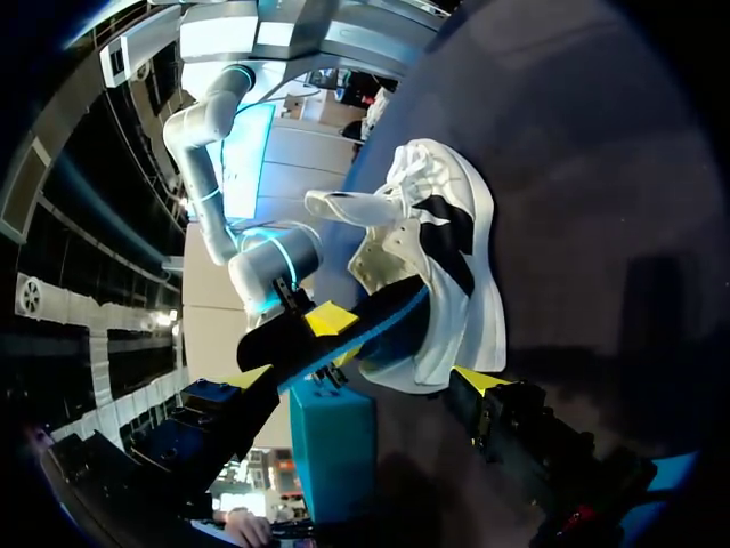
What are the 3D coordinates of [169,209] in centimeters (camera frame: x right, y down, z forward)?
(-475.7, -172.7, 433.2)

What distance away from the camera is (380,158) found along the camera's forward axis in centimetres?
48.8

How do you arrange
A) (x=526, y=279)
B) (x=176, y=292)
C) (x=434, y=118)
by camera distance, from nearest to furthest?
1. (x=526, y=279)
2. (x=434, y=118)
3. (x=176, y=292)

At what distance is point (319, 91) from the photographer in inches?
96.75

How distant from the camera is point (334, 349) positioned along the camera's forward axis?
0.151 m

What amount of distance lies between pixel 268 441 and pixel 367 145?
2.818 metres

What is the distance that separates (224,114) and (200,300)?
80.14 inches

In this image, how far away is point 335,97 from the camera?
2192mm

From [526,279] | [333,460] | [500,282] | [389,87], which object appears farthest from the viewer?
[389,87]

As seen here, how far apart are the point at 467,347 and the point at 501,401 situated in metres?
0.118

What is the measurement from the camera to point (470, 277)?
189 millimetres

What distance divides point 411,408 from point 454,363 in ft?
0.617

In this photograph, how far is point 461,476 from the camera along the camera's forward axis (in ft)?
0.632

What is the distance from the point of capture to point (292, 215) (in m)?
2.258

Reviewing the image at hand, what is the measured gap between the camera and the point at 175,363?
4.673 meters

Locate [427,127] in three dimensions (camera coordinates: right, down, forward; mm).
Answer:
(102, -242, 319)

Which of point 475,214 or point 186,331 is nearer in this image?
point 475,214

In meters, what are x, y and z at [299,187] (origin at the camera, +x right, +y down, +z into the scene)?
(-0.678, -0.983, 2.390)

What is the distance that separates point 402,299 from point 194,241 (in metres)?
2.394

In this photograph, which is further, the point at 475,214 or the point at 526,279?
the point at 475,214

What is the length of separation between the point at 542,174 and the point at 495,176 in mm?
59

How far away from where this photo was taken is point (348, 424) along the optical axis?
1.291 feet
